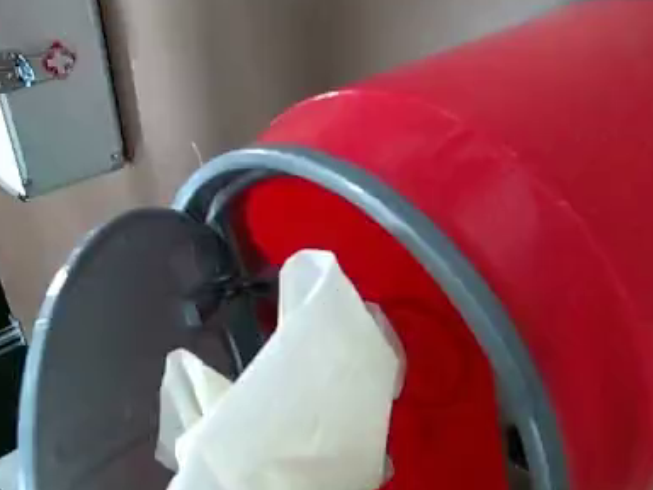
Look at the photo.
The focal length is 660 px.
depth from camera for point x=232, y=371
Around 24.2 cm
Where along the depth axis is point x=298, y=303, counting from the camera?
Around 13.5 cm
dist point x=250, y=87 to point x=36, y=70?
Around 22.6 cm
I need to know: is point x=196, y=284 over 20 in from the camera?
No
